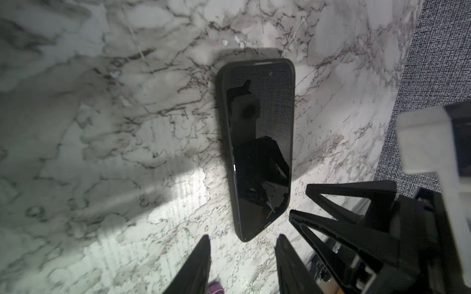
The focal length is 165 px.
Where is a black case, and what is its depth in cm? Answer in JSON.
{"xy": [221, 102], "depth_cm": 10.9}
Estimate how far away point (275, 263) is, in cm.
7.1
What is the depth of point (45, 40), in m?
0.063
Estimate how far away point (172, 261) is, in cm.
12.4
